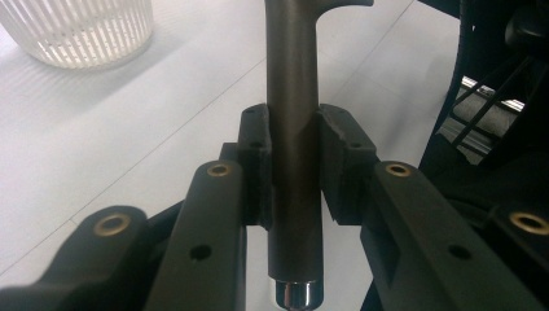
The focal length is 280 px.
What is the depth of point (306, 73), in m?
0.09
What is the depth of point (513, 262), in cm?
6.0
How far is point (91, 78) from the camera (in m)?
0.27
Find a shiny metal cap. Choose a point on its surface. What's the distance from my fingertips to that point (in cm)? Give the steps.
Where the fingertips would meet: pixel (287, 143), depth ≈ 10.8 cm
Shiny metal cap: pixel (295, 293), depth ≈ 10.1 cm
Ahead = object depth - fingertip depth = 10.1 - 10.8 = -0.7 cm
Right of the fingertips ≈ 0.3 cm
Down from the fingertips ≈ 5.5 cm
Distance = √(ahead² + right² + down²) = √((-0.7)² + 0.3² + 5.5²) = 5.6 cm
